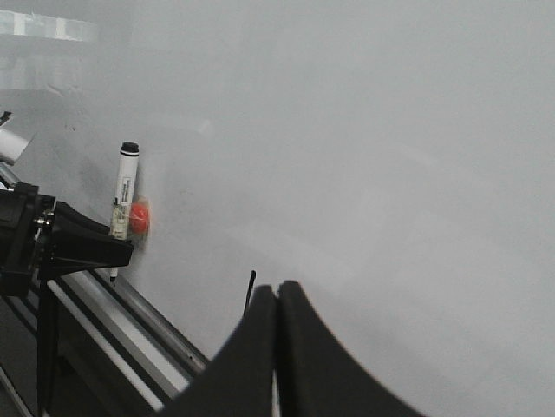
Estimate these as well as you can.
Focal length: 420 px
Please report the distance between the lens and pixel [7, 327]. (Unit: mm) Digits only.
699
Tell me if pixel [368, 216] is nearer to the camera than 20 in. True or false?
true
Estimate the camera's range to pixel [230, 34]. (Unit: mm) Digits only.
287
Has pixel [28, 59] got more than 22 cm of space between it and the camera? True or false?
true
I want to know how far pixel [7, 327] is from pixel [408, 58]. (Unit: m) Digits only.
0.757
